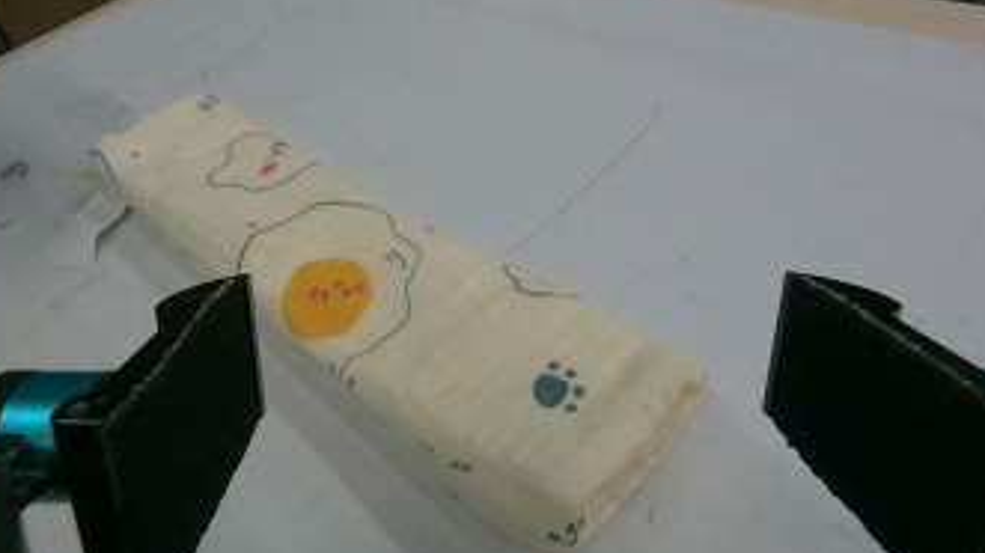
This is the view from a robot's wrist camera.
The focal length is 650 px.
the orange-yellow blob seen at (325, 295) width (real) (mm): 32
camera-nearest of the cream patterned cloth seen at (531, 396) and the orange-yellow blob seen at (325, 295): cream patterned cloth
